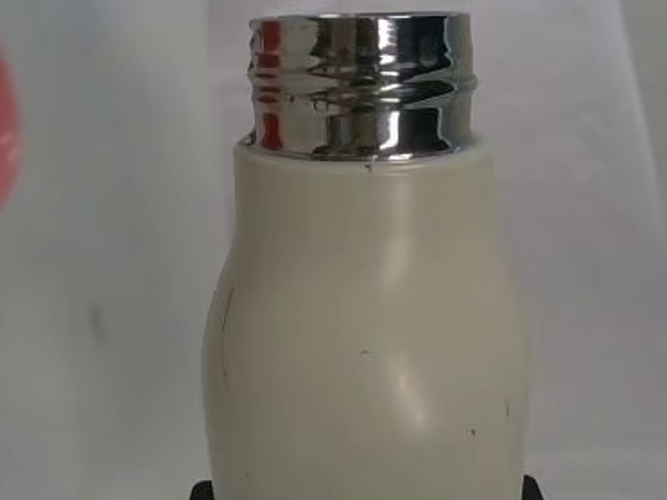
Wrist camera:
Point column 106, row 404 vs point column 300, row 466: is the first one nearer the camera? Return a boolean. False
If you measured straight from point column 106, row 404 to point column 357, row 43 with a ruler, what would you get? ~26.7 cm.
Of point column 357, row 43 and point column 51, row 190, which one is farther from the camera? Point column 51, row 190.
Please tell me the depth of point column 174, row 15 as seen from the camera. ~49.8 cm.
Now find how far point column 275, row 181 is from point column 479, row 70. ~45.5 cm.
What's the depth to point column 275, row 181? ~11.9 cm.
